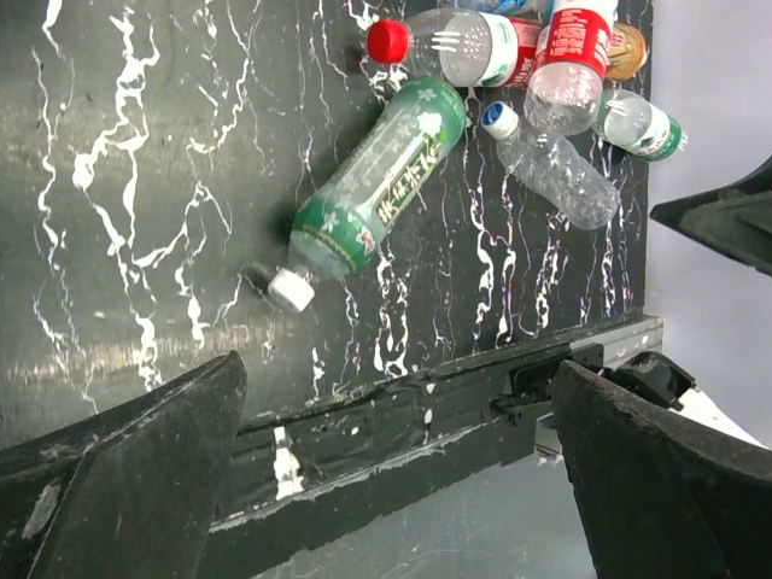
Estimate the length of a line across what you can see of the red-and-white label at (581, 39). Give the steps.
Real size ≈ 5.1 cm
Endpoints: (550, 32), (608, 46)
Apparent size = sqrt((608 - 550)^2 + (46 - 32)^2) = 60 px
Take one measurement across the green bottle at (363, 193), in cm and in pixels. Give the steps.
Real size ≈ 5.7 cm
Endpoints: (337, 171), (395, 220)
Apparent size = sqrt((395 - 337)^2 + (220 - 171)^2) = 76 px
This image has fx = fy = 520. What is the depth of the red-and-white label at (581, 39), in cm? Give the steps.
Depth = focal length * real size / apparent size = 520 * 5.1 / 60 = 44.2 cm
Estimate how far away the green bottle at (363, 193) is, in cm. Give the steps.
Depth = focal length * real size / apparent size = 520 * 5.7 / 76 = 39.0 cm
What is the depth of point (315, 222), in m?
0.37
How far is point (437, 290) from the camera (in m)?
0.52
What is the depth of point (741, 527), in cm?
6.3
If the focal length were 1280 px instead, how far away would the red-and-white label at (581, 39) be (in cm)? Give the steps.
Depth = focal length * real size / apparent size = 1280 * 5.1 / 60 = 108.8 cm
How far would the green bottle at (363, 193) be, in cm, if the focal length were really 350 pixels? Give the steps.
Depth = focal length * real size / apparent size = 350 * 5.7 / 76 = 26.2 cm
